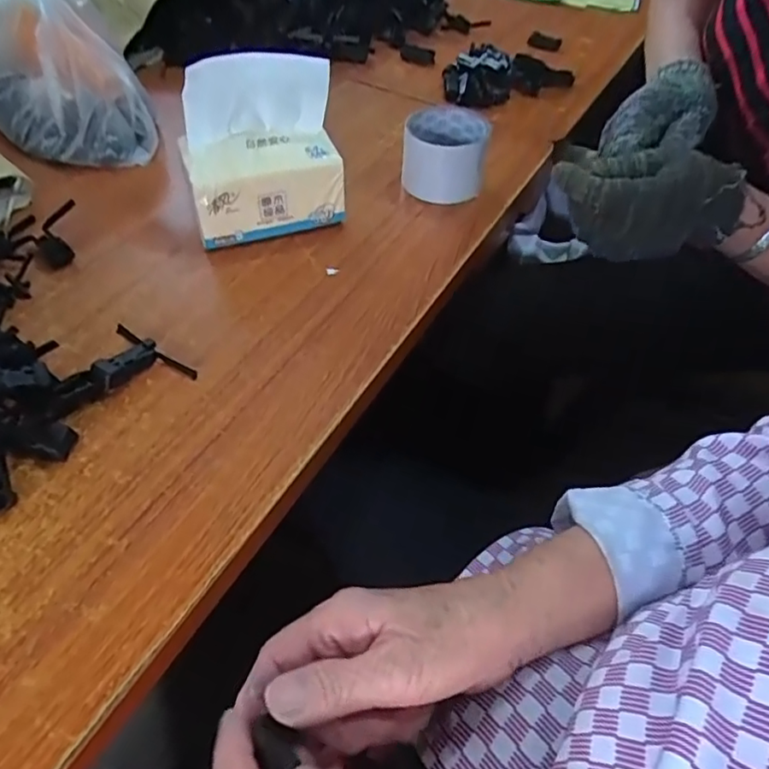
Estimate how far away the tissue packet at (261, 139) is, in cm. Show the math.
Endpoints: (261, 53), (261, 240)
True size ≈ 16.6 cm
Size in the image = 240 - 53 = 187 px
Focal length ≈ 570 px
Distance = focal length * true size / size in the image = 570 * 16.6 / 187 = 50.6 cm
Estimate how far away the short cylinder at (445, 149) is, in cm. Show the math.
Endpoints: (447, 105), (447, 204)
True size ≈ 10.3 cm
Size in the image = 204 - 105 = 99 px
Distance = focal length * true size / size in the image = 570 * 10.3 / 99 = 59.3 cm
